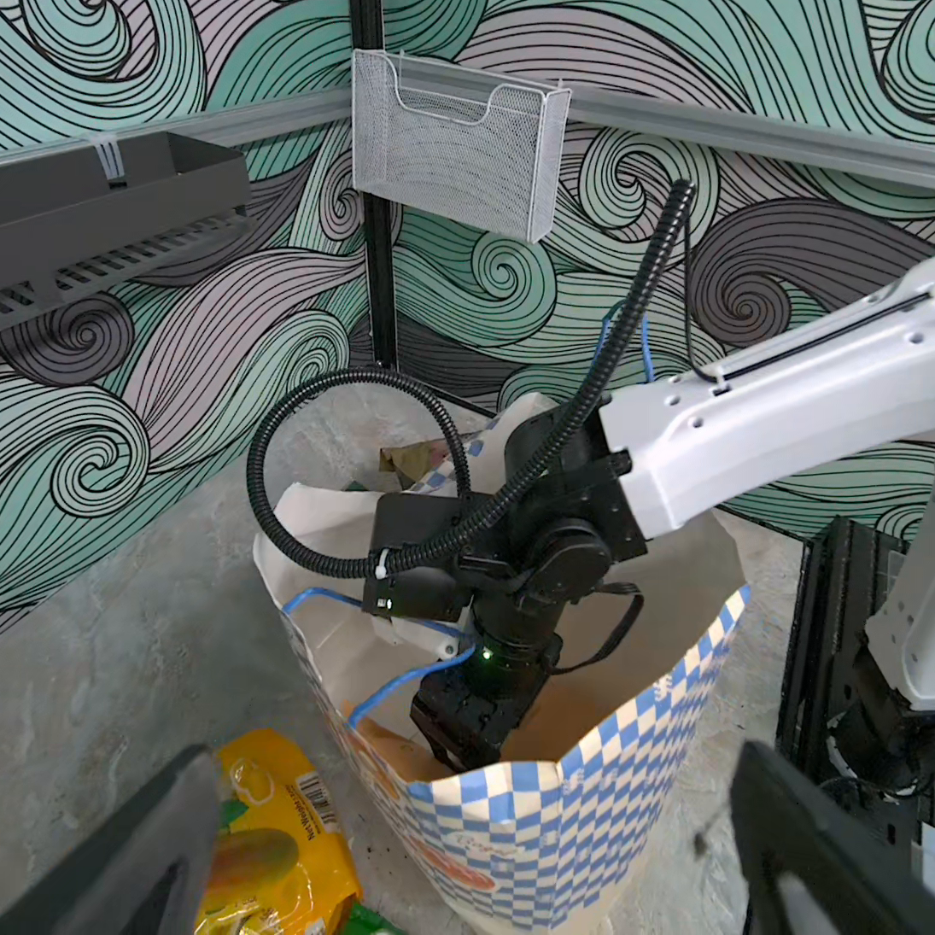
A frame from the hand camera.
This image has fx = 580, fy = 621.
Need to know: does aligning with the orange-yellow packet near (x=283, y=886) require a leftward move of the jaws? True or false?

True

In the direction the gripper is pointing, how far off is the orange-yellow packet near (x=283, y=886) (centimetres)?

15.7 centimeters

Should the arm shift up or down, in the image from its camera, to be aimed at the orange-yellow packet near (x=283, y=886)?

Down

